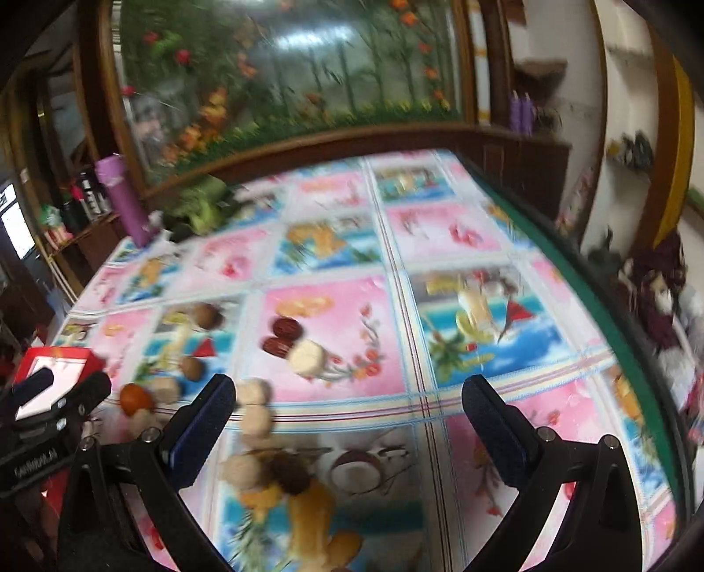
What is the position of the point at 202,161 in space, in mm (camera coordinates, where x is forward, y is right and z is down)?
(1063, -714, -664)

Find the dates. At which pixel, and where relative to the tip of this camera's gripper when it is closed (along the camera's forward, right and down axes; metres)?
(288, 327), offset (0.076, -0.048, -0.013)

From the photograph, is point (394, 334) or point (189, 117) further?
point (189, 117)

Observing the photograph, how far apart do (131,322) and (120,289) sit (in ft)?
0.435

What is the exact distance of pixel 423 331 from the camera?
203 millimetres

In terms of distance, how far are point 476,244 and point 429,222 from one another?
7.1cm

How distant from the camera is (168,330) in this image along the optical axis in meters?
0.244

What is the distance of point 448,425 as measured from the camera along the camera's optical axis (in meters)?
0.146

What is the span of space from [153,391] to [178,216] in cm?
29.9

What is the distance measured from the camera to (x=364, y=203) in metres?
0.385

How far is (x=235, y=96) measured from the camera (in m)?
0.896

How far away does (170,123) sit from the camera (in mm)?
913

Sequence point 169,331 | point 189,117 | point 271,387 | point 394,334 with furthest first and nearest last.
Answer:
point 189,117
point 169,331
point 394,334
point 271,387

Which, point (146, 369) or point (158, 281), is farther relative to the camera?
point (158, 281)

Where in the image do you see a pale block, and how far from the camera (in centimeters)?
[308,357], 18.3 centimeters

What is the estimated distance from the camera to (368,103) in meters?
1.018

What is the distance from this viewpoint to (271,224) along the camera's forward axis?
380 millimetres

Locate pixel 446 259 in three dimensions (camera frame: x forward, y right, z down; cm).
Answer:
(26.4, 10.1, -3.8)

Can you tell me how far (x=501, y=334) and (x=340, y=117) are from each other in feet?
3.958
